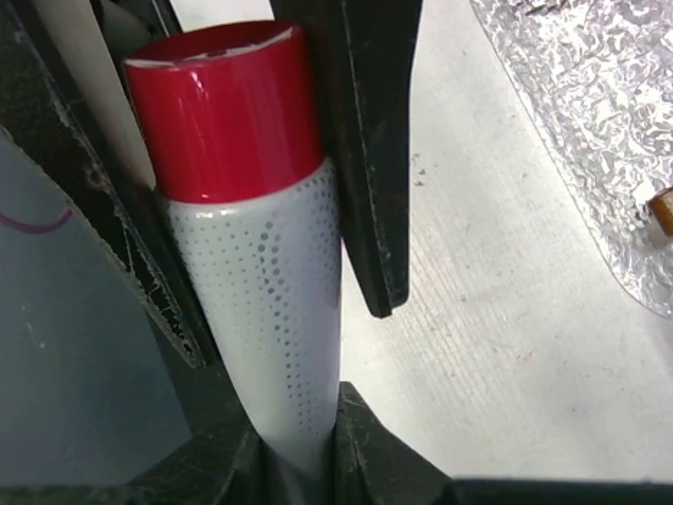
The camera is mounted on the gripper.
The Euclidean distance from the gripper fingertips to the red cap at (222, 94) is 4 inches.
